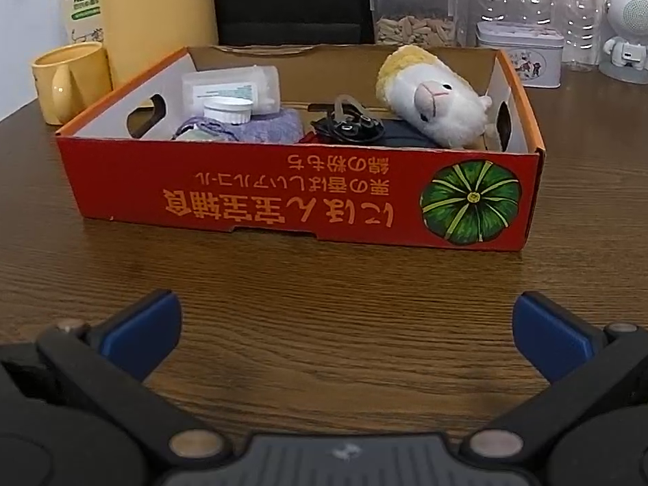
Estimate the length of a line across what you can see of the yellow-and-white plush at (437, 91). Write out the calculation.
True span ~ 5.3 cm
Opposite edges: (412, 126), (453, 70)
Apparent span = sqrt((453 - 412)**2 + (126 - 70)**2) = 69 px
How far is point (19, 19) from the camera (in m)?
0.832
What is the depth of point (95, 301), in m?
0.278
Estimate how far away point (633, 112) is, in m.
0.514
